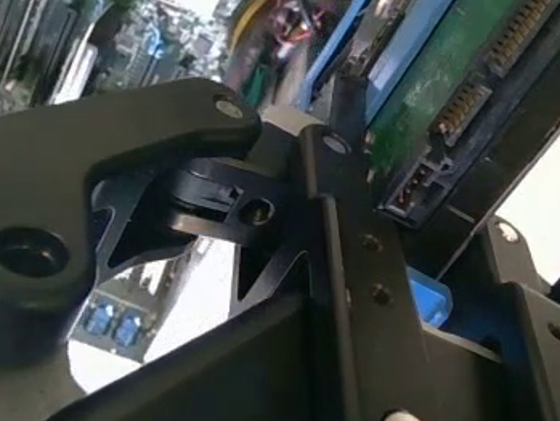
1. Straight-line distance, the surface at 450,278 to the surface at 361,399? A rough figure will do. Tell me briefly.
Looks like 6cm.
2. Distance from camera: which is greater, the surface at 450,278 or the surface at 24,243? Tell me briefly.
The surface at 450,278, by depth.
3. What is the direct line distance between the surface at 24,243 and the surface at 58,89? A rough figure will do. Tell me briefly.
About 38cm.
